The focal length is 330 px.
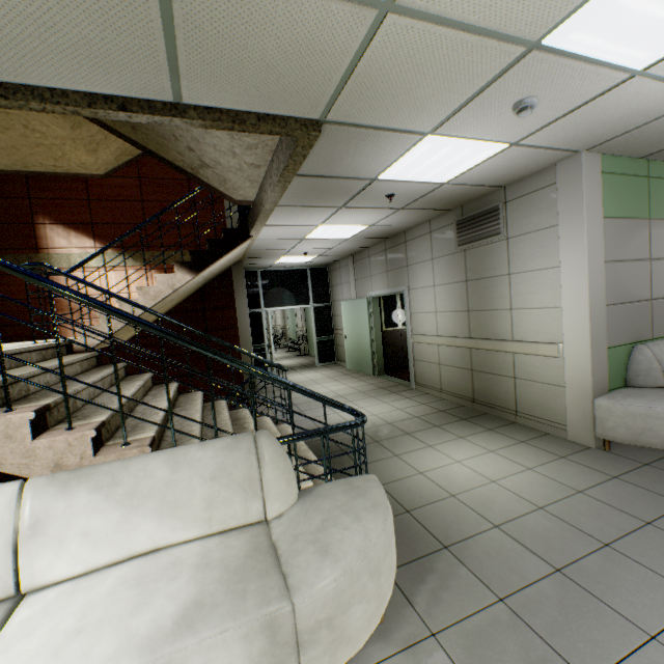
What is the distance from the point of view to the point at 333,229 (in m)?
6.09

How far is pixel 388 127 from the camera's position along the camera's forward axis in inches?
107

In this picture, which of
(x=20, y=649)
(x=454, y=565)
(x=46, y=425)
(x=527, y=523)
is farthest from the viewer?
(x=527, y=523)

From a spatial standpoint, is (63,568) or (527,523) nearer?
(63,568)

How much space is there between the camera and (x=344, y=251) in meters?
8.56

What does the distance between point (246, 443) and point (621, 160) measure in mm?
5061

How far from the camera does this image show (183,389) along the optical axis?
7789mm

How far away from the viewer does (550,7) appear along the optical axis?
1.71 metres

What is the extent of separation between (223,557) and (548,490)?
2924 mm

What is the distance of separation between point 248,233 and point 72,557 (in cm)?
481

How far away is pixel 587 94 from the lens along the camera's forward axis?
252cm

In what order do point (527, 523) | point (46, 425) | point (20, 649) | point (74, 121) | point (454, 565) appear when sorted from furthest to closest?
1. point (74, 121)
2. point (527, 523)
3. point (454, 565)
4. point (46, 425)
5. point (20, 649)

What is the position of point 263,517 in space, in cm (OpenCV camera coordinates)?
(-41, 111, 200)

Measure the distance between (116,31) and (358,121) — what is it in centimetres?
161

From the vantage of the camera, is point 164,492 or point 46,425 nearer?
point 164,492

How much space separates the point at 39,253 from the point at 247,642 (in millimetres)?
8249

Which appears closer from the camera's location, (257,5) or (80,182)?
(257,5)

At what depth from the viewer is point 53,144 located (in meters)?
5.66

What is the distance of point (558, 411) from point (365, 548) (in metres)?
3.61

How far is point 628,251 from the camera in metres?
3.95

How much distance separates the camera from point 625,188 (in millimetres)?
3891

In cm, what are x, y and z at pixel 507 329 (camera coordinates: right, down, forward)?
(251, -4, 474)

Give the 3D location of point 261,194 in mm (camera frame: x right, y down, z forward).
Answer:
(-890, -1747, 4219)
